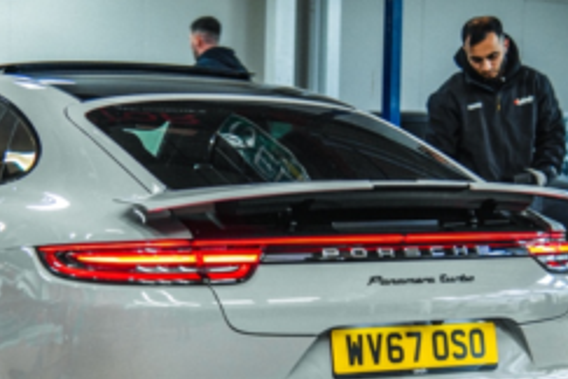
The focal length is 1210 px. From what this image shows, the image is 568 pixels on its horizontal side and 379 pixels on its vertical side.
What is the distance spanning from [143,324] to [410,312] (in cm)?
64

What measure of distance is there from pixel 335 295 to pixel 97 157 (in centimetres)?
70

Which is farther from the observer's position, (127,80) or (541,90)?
(541,90)

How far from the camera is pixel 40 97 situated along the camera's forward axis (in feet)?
10.9

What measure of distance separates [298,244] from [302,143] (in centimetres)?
79

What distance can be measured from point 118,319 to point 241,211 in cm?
38

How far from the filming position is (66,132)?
10.2 ft

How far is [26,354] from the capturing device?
9.02ft

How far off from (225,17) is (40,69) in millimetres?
9037

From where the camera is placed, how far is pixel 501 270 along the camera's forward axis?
3.02 m

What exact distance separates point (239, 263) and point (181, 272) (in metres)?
0.13

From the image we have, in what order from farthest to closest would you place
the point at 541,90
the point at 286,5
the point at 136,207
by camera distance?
the point at 286,5
the point at 541,90
the point at 136,207

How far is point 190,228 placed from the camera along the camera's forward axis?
270 centimetres

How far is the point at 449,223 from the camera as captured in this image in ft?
9.96

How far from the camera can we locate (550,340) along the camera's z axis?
10.1 ft

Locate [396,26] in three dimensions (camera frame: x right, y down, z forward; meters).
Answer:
(0.59, -0.87, 6.57)

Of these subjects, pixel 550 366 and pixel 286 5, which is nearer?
pixel 550 366

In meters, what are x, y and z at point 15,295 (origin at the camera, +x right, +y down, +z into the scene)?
(-0.63, 0.25, 2.80)

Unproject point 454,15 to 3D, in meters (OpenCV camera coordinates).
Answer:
(1.97, -2.02, 14.36)

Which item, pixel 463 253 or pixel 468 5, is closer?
pixel 463 253

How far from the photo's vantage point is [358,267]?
9.20ft

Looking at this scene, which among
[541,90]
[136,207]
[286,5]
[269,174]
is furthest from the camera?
[286,5]

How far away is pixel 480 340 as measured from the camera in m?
2.96
